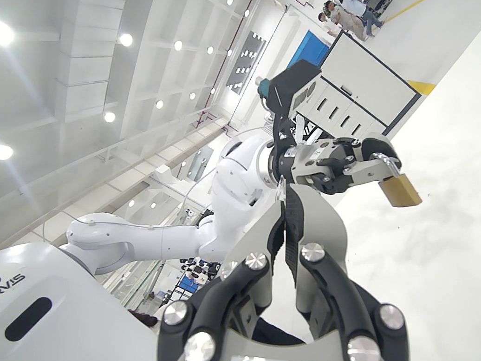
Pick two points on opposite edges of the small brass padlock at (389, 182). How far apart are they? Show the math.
Real size ~ 2.7 cm
Edge pixels: (381, 188), (403, 174)
Apparent size = sqrt((403 - 381)**2 + (188 - 174)**2) = 26 px
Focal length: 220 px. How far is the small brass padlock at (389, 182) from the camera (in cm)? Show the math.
Distance = focal length * real size / apparent size = 220 * 2.7 / 26 = 22.8 cm
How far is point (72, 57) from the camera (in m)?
2.471
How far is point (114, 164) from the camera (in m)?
4.135
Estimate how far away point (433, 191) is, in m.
0.312
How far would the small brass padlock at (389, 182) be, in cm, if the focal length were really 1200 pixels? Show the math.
Distance = focal length * real size / apparent size = 1200 * 2.7 / 26 = 124.6 cm
